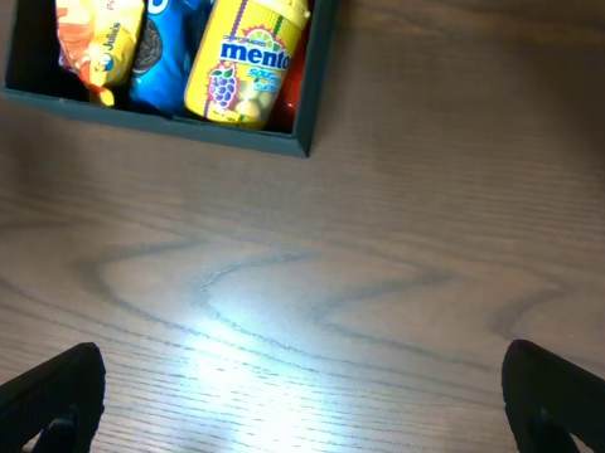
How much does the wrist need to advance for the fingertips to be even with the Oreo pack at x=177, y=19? 21.9 centimetres
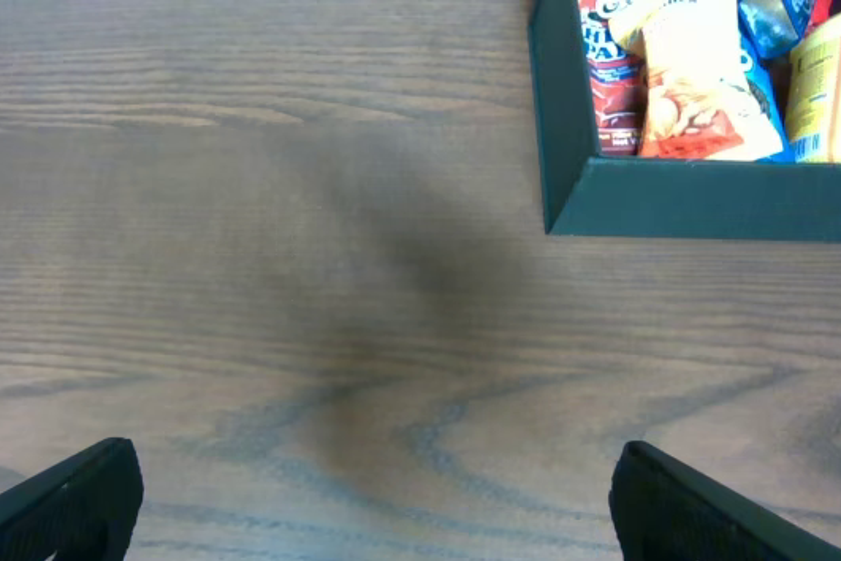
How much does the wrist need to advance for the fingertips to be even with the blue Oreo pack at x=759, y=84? 21.8 centimetres
